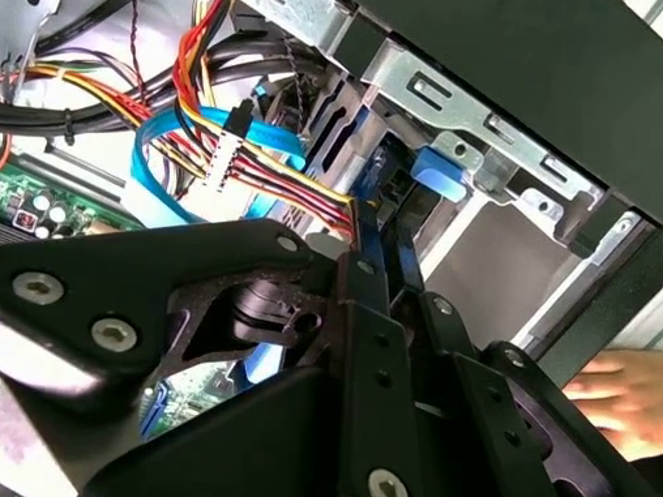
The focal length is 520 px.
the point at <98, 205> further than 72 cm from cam no
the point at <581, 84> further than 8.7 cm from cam yes
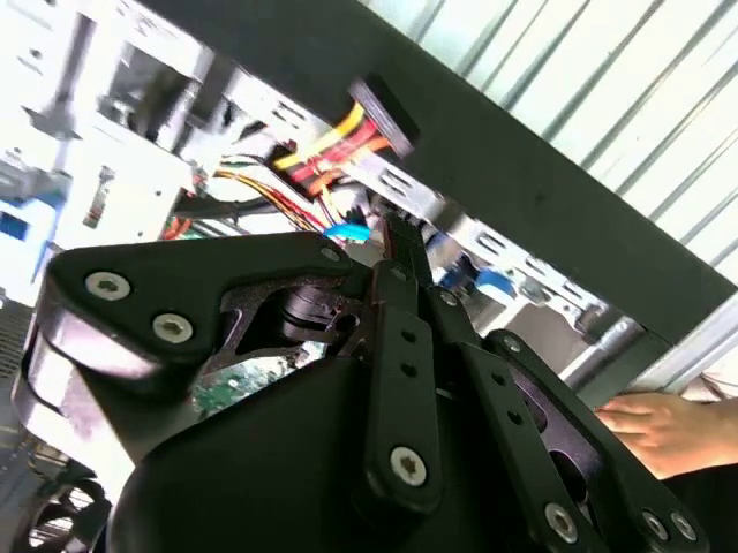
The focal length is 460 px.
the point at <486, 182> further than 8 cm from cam yes
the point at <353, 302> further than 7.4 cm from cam yes
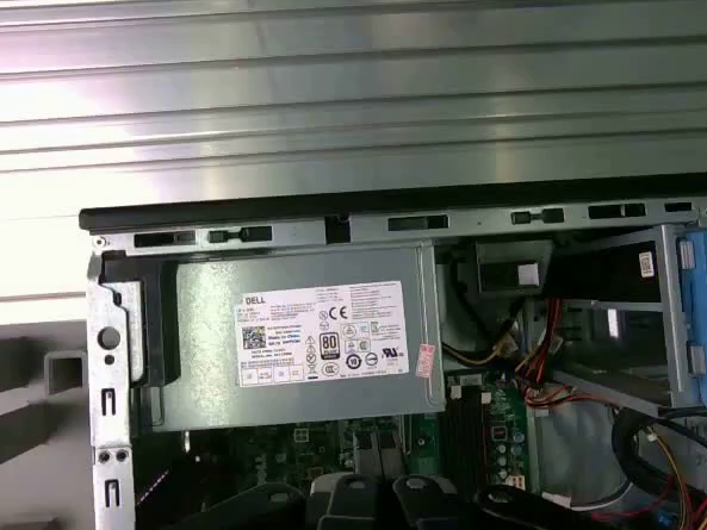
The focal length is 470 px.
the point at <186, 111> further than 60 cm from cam no
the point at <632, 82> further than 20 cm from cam yes
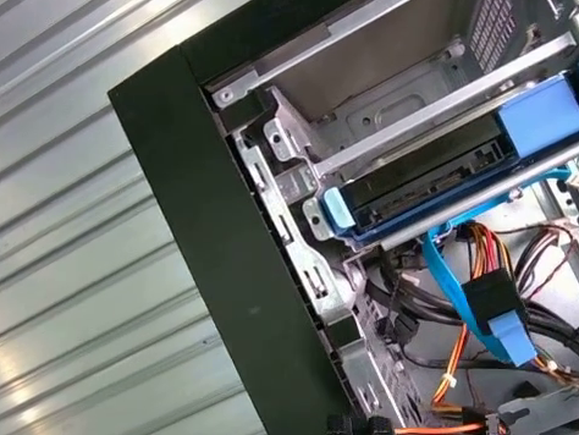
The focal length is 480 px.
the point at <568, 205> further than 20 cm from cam yes
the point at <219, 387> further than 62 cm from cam no
